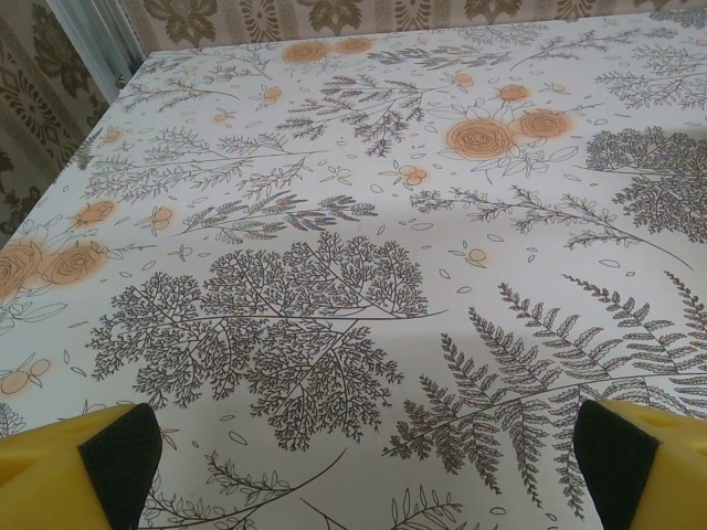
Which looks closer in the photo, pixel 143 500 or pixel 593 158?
pixel 143 500

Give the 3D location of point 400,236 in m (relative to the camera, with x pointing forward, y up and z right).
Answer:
(0.220, 0.015, 0.022)

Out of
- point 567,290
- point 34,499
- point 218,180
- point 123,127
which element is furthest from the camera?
point 123,127

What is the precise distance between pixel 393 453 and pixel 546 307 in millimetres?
90

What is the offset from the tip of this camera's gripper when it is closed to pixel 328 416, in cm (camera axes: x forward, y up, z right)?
(7.2, -2.4, -1.3)

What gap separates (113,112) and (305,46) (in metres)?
0.16

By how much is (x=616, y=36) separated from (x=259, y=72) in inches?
10.92

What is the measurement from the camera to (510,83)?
0.976 feet

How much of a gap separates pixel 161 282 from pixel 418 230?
133 millimetres

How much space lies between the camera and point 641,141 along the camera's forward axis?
0.25 m

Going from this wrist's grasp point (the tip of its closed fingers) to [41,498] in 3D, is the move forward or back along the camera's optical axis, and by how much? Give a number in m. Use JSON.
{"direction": "back", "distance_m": 0.031}

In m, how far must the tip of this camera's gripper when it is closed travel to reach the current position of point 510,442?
0.09

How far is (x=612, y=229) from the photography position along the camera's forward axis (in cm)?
20.8

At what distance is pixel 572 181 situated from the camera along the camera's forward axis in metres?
0.23

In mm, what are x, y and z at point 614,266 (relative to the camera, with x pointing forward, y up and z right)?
(195, 0, 117)

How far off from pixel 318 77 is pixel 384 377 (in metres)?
0.25

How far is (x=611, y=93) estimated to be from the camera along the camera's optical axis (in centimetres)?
27.8

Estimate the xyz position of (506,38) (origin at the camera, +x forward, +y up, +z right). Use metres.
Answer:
(0.339, 0.181, 0.119)

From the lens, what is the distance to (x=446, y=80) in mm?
308

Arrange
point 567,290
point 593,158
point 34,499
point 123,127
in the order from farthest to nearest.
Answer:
point 123,127 > point 593,158 > point 567,290 > point 34,499

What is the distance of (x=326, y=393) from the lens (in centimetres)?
17.2

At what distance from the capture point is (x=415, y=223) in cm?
22.4

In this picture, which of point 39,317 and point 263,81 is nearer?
point 39,317

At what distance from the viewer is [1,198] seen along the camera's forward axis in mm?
317

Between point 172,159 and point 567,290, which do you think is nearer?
point 567,290

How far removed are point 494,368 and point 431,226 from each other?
0.08 meters

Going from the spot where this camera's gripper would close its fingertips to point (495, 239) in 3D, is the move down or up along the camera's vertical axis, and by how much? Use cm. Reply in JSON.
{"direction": "up", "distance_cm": 4.7}
